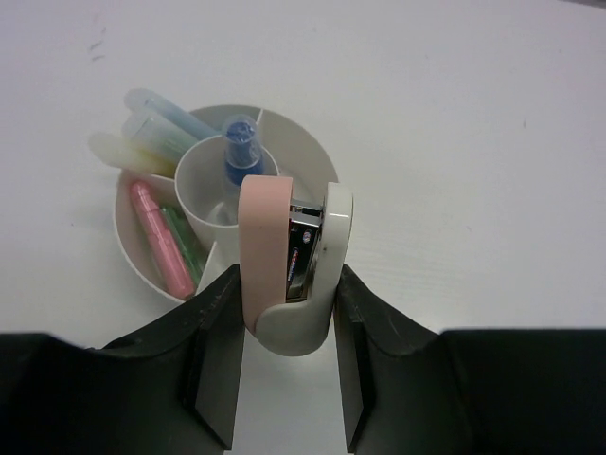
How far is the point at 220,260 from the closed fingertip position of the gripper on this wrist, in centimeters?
10.2

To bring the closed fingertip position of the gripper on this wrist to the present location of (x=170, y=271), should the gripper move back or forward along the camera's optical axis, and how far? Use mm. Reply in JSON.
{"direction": "forward", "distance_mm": 99}

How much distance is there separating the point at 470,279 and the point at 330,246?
271 mm

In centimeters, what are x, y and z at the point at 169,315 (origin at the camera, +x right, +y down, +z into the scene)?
(-3.5, 2.2, 9.3)

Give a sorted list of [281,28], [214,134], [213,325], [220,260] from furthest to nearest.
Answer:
[281,28] → [214,134] → [220,260] → [213,325]

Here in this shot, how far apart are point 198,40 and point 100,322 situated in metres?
0.309

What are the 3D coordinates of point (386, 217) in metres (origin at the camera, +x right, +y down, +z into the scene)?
(0.077, -0.010, 0.355)

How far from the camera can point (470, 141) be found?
1.303 ft

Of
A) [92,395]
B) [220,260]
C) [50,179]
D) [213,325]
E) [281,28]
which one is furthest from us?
[281,28]

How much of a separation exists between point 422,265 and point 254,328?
0.788 ft

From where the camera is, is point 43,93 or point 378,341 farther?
point 43,93

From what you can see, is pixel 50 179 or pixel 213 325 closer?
pixel 213 325

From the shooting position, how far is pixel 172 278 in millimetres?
247

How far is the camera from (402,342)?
72mm

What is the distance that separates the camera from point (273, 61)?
0.408 meters

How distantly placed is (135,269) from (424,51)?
0.400m

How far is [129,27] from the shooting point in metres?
0.404

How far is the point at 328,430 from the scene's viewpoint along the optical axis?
0.934ft

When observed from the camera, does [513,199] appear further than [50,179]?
Yes

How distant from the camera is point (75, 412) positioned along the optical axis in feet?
0.143

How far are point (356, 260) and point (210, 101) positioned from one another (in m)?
0.219

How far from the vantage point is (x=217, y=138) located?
230 millimetres

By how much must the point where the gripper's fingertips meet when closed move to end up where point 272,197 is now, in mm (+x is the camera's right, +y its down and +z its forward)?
(-4, -28, -36)

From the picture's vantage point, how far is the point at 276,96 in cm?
39.2

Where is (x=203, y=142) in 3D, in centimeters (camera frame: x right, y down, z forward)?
(-6.3, -5.2, 22.6)

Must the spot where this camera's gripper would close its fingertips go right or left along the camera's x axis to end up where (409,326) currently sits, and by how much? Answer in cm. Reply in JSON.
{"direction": "right", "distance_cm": 3.0}

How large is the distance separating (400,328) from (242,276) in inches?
2.35
